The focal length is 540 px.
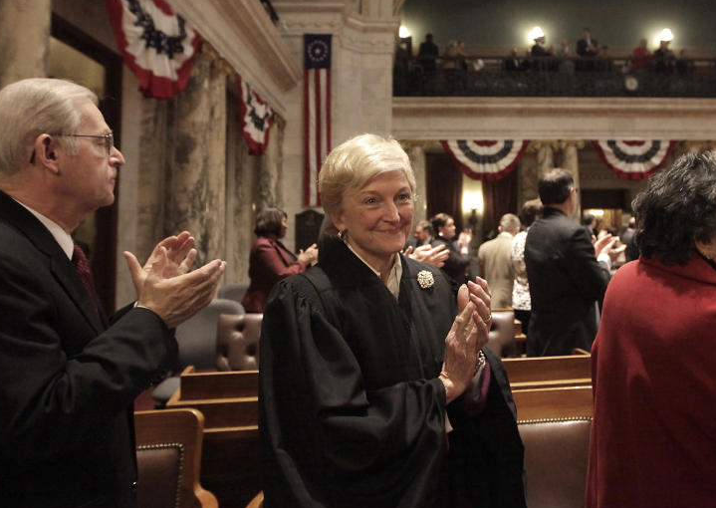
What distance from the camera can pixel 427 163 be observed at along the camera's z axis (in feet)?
57.4

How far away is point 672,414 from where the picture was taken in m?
1.34

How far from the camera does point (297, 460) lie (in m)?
1.36

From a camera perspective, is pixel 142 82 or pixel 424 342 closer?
pixel 424 342

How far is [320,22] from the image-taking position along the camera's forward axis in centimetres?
1170

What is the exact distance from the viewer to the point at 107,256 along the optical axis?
7081 mm

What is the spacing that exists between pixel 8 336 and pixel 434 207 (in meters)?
16.7

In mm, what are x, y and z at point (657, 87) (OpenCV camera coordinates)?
(8072, -4491, 13942)

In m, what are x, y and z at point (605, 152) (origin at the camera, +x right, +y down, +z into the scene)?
(6.42, -2.62, 13.51)

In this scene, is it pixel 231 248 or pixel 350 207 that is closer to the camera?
pixel 350 207

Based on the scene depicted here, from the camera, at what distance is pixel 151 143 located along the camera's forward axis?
761cm

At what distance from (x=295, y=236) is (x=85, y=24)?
604cm

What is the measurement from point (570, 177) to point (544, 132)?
11.5m

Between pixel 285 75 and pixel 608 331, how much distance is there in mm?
10419

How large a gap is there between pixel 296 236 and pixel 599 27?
13.7 meters

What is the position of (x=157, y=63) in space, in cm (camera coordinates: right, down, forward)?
(-196, -188, 533)

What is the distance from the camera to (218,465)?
7.97ft

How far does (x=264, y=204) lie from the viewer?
10.9 meters

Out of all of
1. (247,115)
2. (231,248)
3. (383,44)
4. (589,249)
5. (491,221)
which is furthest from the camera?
(491,221)

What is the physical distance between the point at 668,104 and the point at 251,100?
35.7 ft

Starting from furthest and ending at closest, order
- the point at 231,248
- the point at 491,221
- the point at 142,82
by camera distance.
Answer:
the point at 491,221, the point at 231,248, the point at 142,82

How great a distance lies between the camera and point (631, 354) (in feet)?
4.67

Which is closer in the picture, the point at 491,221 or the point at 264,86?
the point at 264,86
